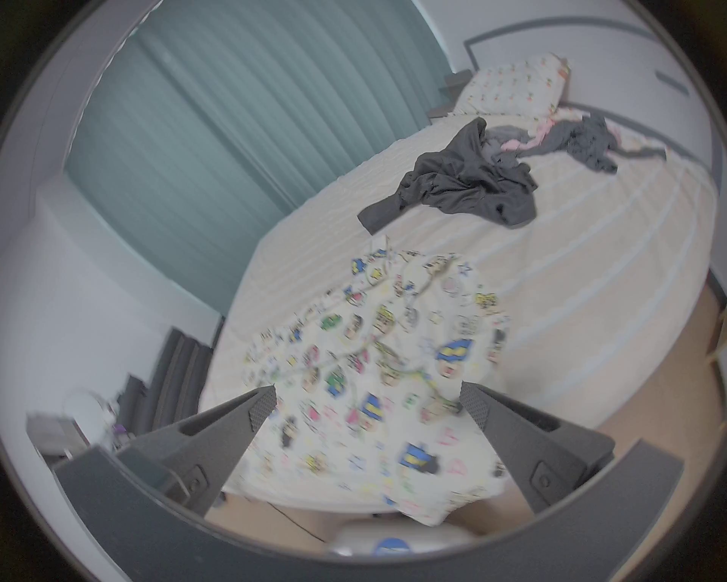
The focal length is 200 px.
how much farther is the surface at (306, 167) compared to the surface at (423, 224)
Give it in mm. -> approx. 888 millimetres
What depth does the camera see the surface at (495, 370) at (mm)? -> approx. 196 millimetres
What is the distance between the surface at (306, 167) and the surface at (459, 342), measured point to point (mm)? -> approx. 1587 millimetres
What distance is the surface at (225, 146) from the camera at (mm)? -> approx. 1064 millimetres
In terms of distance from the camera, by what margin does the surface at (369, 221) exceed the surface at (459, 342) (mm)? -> approx. 294 millimetres
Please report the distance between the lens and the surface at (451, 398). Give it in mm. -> approx. 195 millimetres
